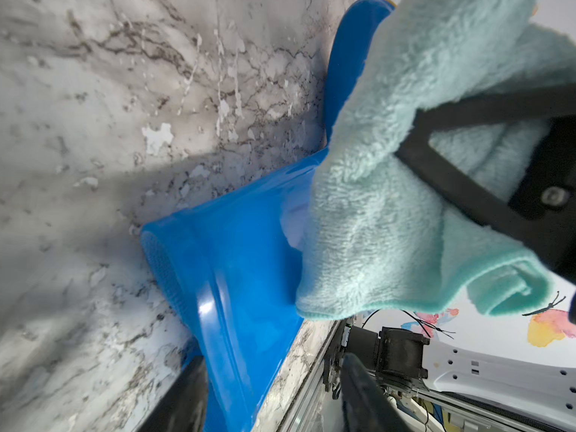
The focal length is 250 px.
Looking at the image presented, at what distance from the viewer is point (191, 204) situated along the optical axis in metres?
0.13

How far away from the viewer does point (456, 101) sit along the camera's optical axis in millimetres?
95

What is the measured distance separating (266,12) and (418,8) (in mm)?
136

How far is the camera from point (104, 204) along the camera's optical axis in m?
0.09

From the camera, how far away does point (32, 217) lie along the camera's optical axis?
2.85 inches

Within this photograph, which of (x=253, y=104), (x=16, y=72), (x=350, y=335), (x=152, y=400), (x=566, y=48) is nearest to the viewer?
(x=16, y=72)

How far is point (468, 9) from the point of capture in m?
0.08

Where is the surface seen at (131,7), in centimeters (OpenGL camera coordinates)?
(-6.1, 7.5, -9.5)

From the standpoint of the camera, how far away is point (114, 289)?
0.10 m

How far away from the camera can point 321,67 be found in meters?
0.28

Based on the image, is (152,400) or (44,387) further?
(152,400)

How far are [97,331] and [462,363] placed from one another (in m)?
0.48

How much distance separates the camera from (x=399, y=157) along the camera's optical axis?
0.10 meters

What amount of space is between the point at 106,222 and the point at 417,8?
0.12 meters

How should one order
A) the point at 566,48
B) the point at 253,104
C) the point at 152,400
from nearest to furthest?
the point at 566,48
the point at 152,400
the point at 253,104

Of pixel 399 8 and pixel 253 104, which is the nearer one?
pixel 399 8

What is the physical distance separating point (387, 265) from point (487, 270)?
3.4 cm

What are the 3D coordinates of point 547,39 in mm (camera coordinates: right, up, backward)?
(89, 57, -95)

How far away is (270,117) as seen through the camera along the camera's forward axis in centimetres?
19.5

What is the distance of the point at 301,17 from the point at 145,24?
16.9cm

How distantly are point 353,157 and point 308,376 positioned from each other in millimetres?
350

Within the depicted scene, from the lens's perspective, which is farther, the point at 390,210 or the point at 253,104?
the point at 253,104

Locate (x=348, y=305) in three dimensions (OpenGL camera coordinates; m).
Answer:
(0.029, -0.041, -0.126)
